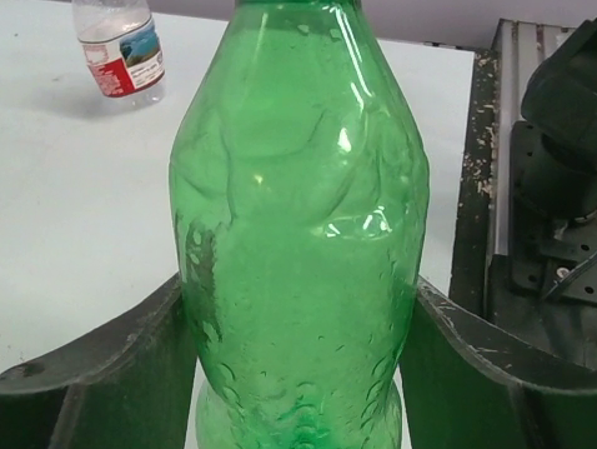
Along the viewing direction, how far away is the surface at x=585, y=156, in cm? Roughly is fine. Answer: 32
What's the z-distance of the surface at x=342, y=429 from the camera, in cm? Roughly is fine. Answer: 13
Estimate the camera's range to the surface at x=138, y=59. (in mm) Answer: 487
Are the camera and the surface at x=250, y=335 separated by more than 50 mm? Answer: Yes.
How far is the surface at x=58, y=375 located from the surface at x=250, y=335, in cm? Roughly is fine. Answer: 5
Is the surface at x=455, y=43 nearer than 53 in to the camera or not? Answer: Yes.
